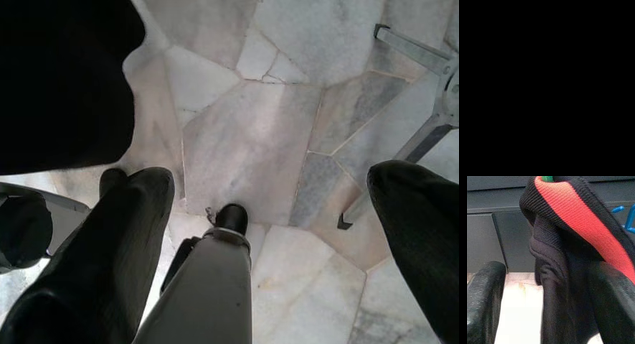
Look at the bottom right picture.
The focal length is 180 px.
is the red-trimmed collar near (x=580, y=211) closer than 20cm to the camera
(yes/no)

Yes

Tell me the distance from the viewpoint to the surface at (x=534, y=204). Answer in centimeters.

8.2cm

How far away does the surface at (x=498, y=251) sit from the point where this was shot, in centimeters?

72.2cm

